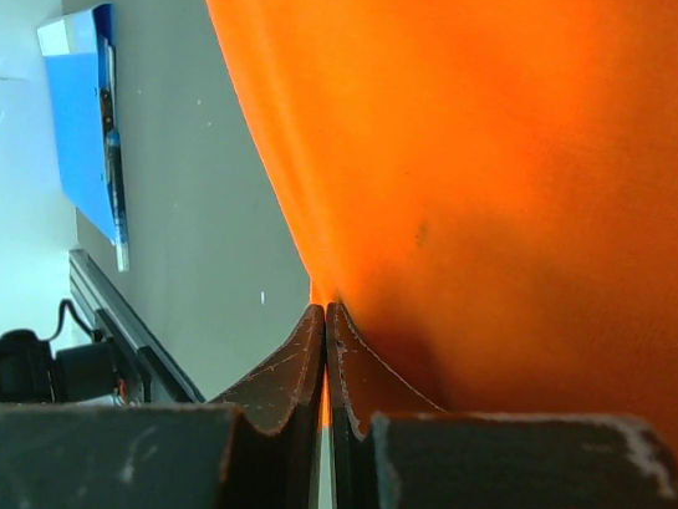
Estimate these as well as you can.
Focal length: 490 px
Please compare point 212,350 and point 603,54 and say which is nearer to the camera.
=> point 603,54
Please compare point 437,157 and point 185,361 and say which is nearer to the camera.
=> point 437,157
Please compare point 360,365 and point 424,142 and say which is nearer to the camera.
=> point 360,365
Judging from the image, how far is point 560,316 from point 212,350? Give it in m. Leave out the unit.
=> 0.291
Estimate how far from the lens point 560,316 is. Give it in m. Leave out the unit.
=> 0.121
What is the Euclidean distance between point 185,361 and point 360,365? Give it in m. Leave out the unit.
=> 0.353
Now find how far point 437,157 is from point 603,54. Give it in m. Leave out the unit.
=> 0.048
